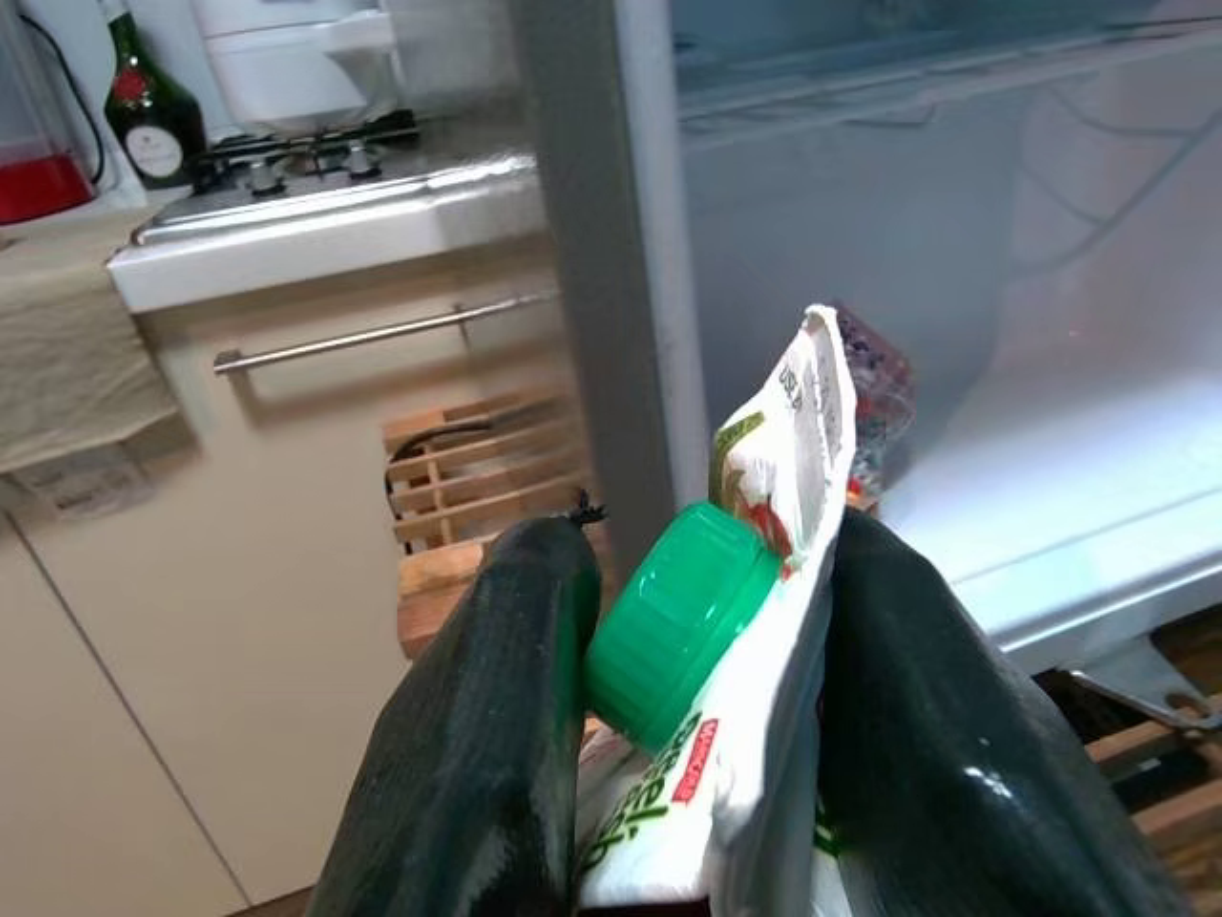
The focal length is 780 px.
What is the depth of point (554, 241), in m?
0.182
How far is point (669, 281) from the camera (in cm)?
19.3
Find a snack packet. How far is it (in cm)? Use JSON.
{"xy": [690, 831], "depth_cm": 6.2}
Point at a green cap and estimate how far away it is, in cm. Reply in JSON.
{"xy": [697, 591], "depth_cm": 7.9}
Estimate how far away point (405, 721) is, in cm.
6.3
